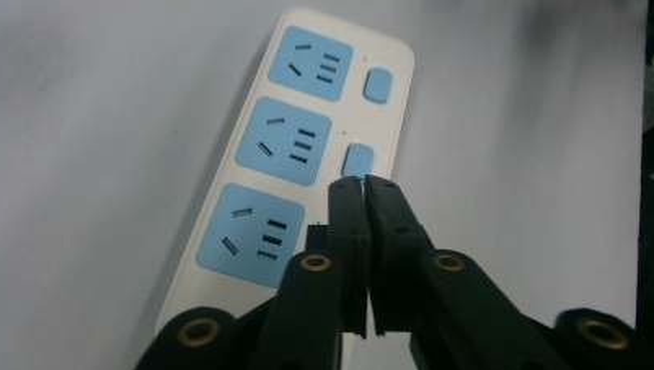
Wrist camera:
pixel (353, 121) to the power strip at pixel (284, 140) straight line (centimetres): 3.3
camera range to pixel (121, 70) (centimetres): 18.2
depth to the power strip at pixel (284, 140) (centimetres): 15.2
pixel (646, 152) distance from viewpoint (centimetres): 24.0
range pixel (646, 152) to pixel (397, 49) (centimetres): 20.0
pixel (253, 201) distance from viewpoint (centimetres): 14.2
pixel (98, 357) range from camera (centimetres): 14.4
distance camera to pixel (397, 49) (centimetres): 17.6
